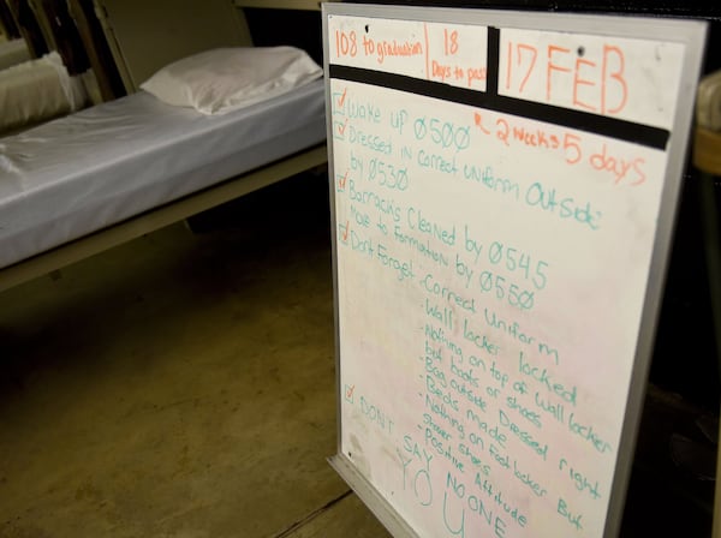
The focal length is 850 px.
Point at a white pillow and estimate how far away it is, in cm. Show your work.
Location: (232, 77)
Edges: (143, 89), (319, 67)
Size in pixels = √((319 - 143)² + (89 - 67)²) = 177 px
True size ≈ 52.0 cm
Depth = focal length · true size / size in pixels = 850 · 52.0 / 177 = 249.7 cm
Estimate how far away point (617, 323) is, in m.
1.032
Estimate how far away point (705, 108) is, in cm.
88.2
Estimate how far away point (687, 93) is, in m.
0.906
